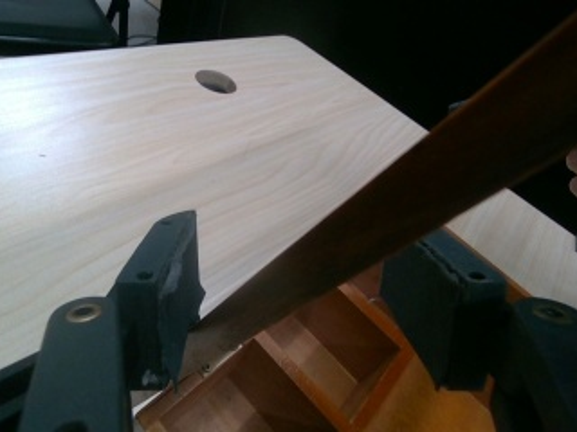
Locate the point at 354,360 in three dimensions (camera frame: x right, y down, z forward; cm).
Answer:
(4.0, 9.0, 24.8)

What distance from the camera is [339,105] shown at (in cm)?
52.7

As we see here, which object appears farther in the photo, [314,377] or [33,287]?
[314,377]

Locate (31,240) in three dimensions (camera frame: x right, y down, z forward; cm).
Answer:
(-15.6, 1.5, 22.3)

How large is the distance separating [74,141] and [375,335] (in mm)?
261

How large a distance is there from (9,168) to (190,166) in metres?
0.132

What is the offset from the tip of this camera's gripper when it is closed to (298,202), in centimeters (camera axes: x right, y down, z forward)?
(0.8, -1.9, 23.8)

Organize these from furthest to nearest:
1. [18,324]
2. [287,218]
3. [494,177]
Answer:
[287,218], [18,324], [494,177]

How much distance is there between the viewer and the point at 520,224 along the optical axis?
48.8cm

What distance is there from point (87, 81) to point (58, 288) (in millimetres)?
225

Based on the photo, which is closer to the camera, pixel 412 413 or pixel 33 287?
pixel 33 287

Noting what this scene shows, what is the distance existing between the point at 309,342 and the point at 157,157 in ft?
0.623

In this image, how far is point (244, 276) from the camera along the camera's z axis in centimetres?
27.0

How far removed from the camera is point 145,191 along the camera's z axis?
0.286 metres

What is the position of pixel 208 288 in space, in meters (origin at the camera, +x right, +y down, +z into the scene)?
(-0.053, 0.048, 0.251)

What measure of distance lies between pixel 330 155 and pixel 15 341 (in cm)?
33.1

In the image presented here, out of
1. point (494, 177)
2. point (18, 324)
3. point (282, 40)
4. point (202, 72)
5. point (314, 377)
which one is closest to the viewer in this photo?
point (494, 177)

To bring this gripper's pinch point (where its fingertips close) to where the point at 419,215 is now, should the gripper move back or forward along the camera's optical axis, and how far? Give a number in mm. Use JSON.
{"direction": "back", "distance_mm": 64}

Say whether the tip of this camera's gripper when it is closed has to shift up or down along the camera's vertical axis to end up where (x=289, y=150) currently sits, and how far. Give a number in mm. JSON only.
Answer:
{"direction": "up", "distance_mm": 74}

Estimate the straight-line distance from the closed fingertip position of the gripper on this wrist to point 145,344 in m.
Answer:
0.054

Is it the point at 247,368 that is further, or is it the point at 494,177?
the point at 247,368

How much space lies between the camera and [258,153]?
377mm

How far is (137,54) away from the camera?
0.416 meters

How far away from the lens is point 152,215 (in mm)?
274

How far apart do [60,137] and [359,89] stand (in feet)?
1.437

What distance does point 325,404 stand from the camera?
0.184 meters

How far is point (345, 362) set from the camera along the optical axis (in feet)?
0.827
